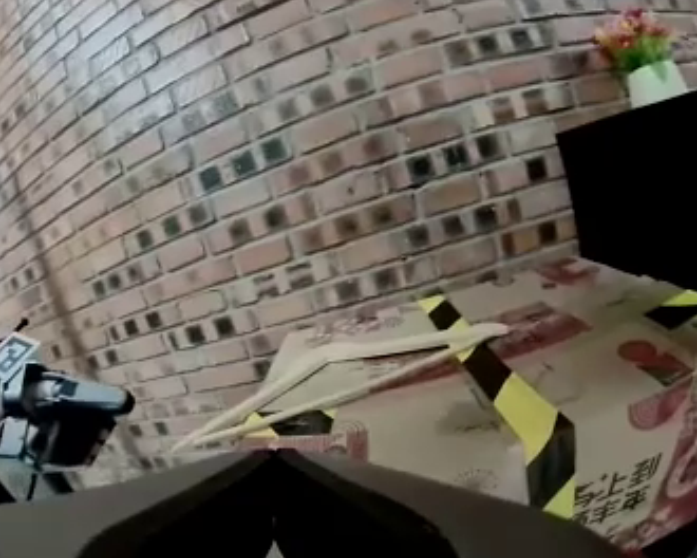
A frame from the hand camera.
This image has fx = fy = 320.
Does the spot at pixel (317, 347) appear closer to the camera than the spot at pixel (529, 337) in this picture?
No
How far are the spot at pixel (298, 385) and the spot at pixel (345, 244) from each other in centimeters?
Around 28.8 centimeters
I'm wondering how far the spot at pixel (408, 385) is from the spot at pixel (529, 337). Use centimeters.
Around 16.9 centimeters
